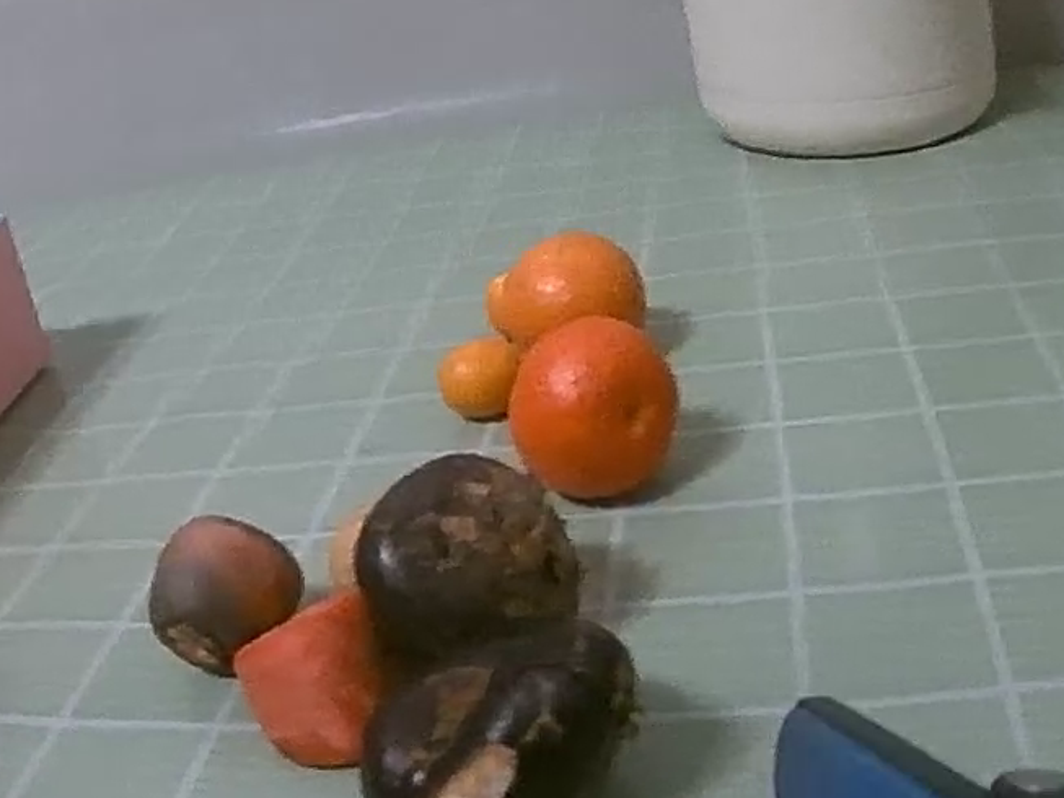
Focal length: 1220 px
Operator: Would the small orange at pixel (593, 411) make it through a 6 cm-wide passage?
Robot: Yes.
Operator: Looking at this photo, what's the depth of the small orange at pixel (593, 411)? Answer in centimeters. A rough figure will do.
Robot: 26 cm.
